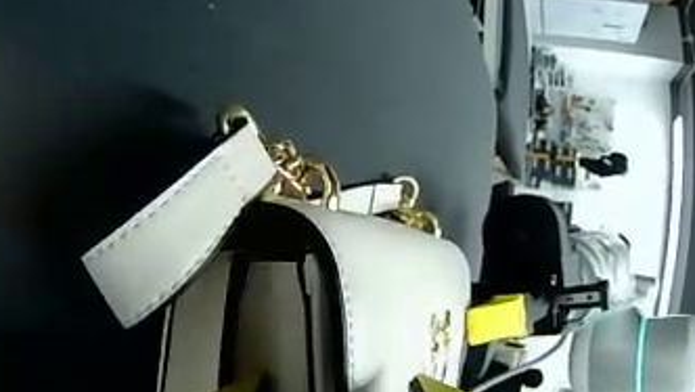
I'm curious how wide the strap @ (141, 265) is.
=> 17 millimetres
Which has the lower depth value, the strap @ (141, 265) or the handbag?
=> the strap
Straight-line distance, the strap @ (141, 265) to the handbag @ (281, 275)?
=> 34 millimetres
